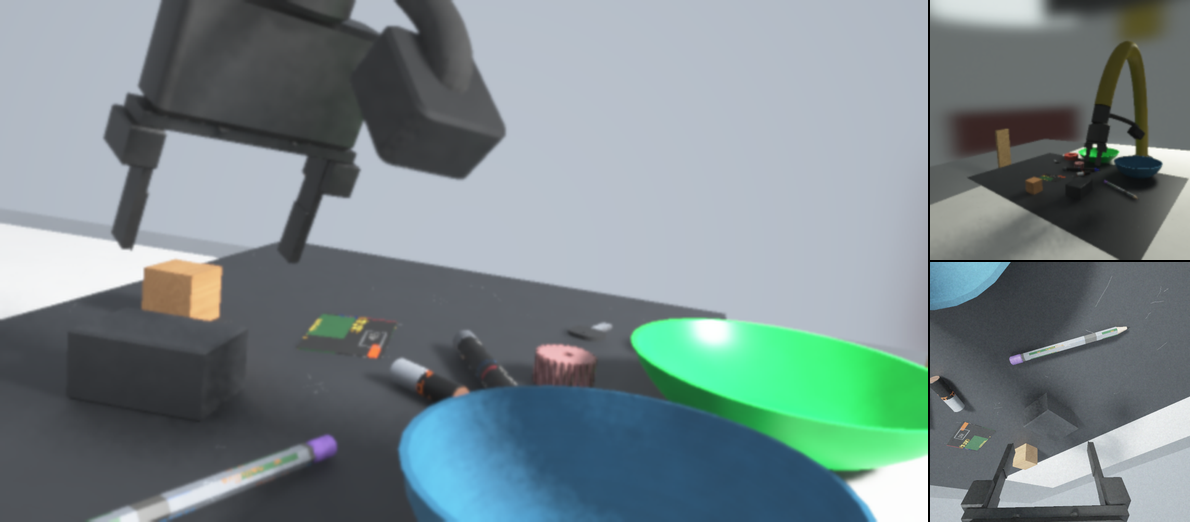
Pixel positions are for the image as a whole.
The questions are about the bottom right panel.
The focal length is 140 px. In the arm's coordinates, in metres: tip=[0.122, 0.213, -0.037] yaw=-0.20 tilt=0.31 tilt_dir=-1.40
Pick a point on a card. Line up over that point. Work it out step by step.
Card: pixel (970, 436)
Where the gripper would land: (1047, 410)
Error right in the image ~ -0.145 m
Error up in the image ~ -0.087 m
Image right, in the arm's axes = (cos(yaw), sin(yaw)) = (cos(-0.20), sin(-0.20)) = (0.980, -0.199)
Image up, in the arm's axes = (-sin(yaw), cos(yaw)) = (0.199, 0.980)
Move = error right * image right + error up * image up = -0.145 * (0.980, -0.199) + (-0.087) * (0.199, 0.980) = (-0.159, -0.056) m
New position = tip + move = (0.122, 0.213) + (-0.159, -0.056) = (-0.037, 0.157) m
Distance to move = sqrt((-0.159)**2 + (-0.056)**2) = 0.169 m
Lined up before the move (within 0.02 m)? 0.169 >= 0.02, so no
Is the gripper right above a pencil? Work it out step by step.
Pencil: pixel (1067, 344)
Where the gripper would land: (1047, 410)
Error right in the image ~ 0.028 m
Error up in the image ~ 0.074 m
Image right, in the arm's axes = (cos(yaw), sin(yaw)) = (cos(-0.20), sin(-0.20)) = (0.980, -0.199)
Image up, in the arm's axes = (-sin(yaw), cos(yaw)) = (0.199, 0.980)
Move = error right * image right + error up * image up = 0.028 * (0.980, -0.199) + 0.074 * (0.199, 0.980) = (0.042, 0.067) m
New position = tip + move = (0.122, 0.213) + (0.042, 0.067) = (0.164, 0.280) m
Distance to move = sqrt(0.042**2 + 0.067**2) = 0.079 m
Lined up (within 0.02 m)? 0.079 >= 0.02, so no
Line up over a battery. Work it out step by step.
Battery: pixel (946, 393)
Where the gripper would land: (1047, 410)
Error right in the image ~ -0.118 m
Error up in the image ~ 0.026 m
Image right, in the arm's axes = (cos(yaw), sin(yaw)) = (cos(-0.20), sin(-0.20)) = (0.980, -0.199)
Image up, in the arm's axes = (-sin(yaw), cos(yaw)) = (0.199, 0.980)
Move = error right * image right + error up * image up = -0.118 * (0.980, -0.199) + 0.026 * (0.199, 0.980) = (-0.110, 0.049) m
New position = tip + move = (0.122, 0.213) + (-0.110, 0.049) = (0.012, 0.262) m
Distance to move = sqrt((-0.110)**2 + 0.049**2) = 0.120 m
Lined up before the move (within 0.02 m)? 0.120 >= 0.02, so no
